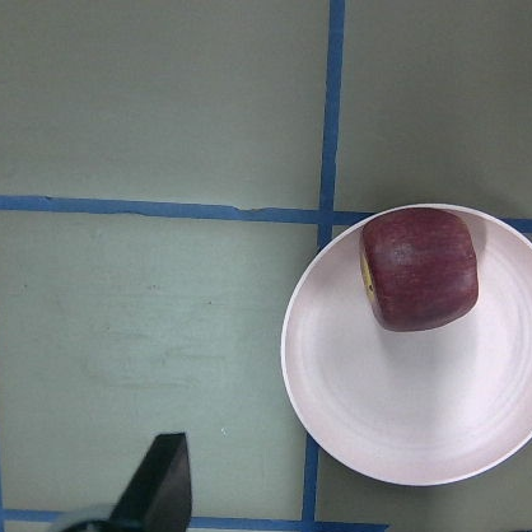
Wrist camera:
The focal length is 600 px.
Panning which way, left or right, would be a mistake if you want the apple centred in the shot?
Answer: left
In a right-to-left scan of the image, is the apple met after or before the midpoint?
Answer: before
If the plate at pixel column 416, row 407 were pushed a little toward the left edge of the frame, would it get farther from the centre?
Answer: no
